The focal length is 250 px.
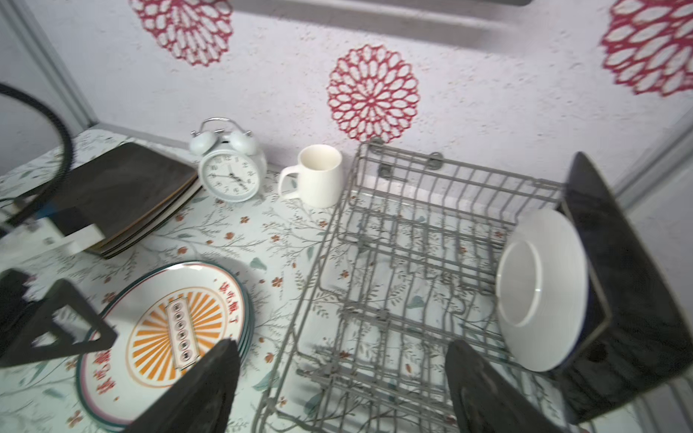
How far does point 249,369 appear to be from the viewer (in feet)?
1.046

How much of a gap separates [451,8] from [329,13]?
18.0 cm

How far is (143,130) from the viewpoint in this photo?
0.648 meters

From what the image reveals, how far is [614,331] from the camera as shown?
0.680 feet

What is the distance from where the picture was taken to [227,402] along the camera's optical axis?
9.1 cm

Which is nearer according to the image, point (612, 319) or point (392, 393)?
point (612, 319)

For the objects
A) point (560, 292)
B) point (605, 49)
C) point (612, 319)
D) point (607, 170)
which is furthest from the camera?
point (607, 170)

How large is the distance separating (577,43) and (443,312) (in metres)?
0.394

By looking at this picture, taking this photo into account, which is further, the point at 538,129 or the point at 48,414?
the point at 538,129

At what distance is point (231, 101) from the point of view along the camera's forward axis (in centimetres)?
53.2

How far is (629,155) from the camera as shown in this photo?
16.37 inches

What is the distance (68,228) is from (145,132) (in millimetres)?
492

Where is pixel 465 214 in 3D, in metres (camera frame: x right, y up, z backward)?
(0.247, 0.005, -0.527)

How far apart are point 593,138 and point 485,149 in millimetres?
154

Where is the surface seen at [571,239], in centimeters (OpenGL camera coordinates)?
(22.4, -2.1, -25.3)

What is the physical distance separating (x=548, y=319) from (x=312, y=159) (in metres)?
0.406

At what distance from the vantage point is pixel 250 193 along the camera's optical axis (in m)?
0.475

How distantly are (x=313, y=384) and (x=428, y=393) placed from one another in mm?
142

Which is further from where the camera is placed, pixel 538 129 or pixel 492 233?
pixel 492 233

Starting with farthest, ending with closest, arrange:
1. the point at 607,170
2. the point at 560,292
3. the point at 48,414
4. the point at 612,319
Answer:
1. the point at 607,170
2. the point at 48,414
3. the point at 560,292
4. the point at 612,319

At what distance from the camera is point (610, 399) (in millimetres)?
225

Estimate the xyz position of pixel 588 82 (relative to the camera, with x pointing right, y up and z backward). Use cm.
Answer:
(35.0, 18.2, -36.6)

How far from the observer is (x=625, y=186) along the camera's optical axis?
432 mm
